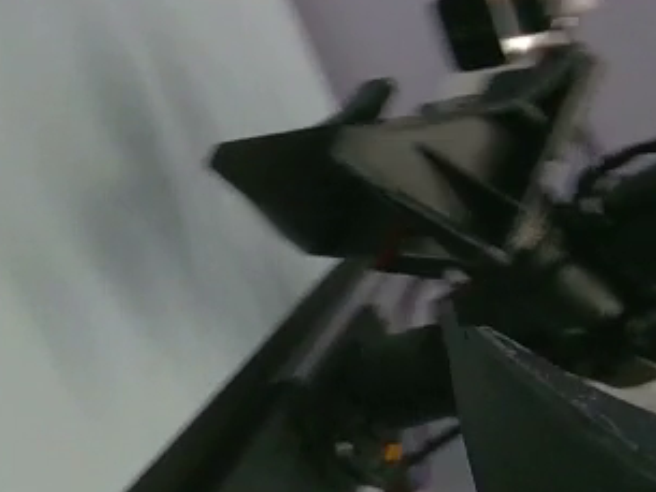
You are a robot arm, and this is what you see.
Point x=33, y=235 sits 337 mm from the camera.
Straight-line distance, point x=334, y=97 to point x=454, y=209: 529 mm.
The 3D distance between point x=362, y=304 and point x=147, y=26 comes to 248 mm.
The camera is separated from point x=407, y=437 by 526 mm.
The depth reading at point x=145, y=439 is 360 mm.
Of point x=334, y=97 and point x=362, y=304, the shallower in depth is point x=362, y=304.
